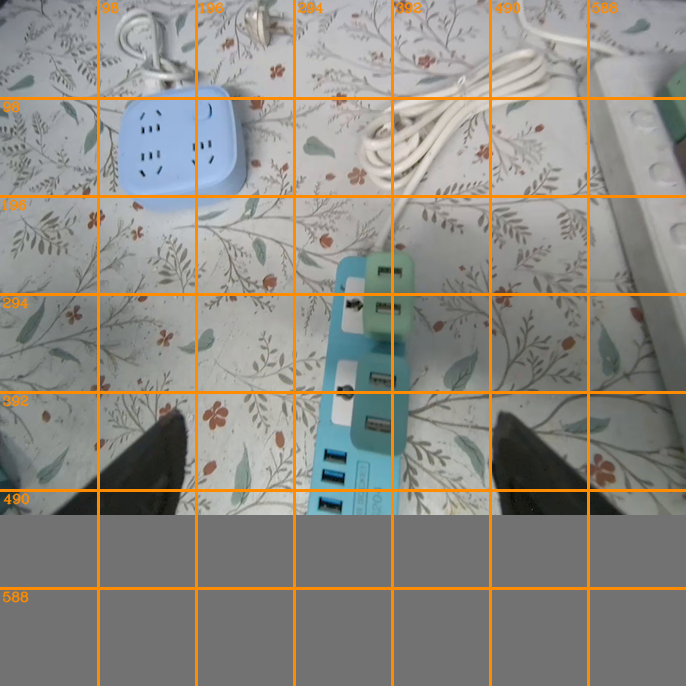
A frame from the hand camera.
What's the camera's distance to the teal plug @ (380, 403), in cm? roughly 15.6 cm
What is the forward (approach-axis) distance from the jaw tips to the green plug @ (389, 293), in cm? roughly 8.1 cm
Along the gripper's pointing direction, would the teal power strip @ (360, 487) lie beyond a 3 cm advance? yes
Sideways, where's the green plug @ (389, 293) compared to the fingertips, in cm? 2.7 cm to the right
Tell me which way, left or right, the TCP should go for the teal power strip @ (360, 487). right
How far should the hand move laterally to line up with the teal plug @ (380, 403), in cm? 2.0 cm to the right
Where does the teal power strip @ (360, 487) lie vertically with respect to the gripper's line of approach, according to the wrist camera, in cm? 10.8 cm down
